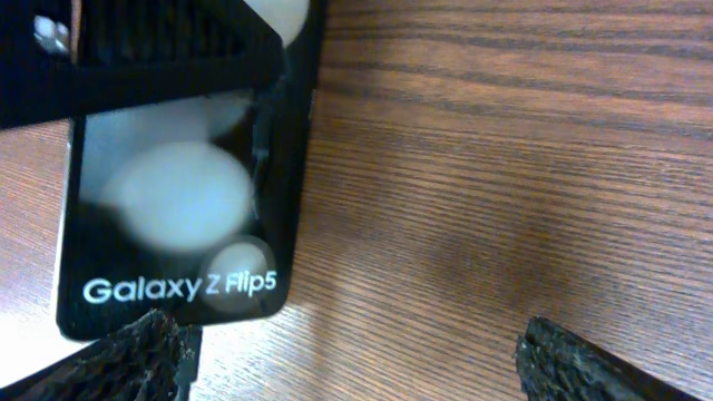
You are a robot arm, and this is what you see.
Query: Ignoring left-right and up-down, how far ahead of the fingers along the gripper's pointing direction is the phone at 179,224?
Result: 3 cm.
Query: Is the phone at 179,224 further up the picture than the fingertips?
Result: Yes.
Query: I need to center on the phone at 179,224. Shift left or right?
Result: Left.
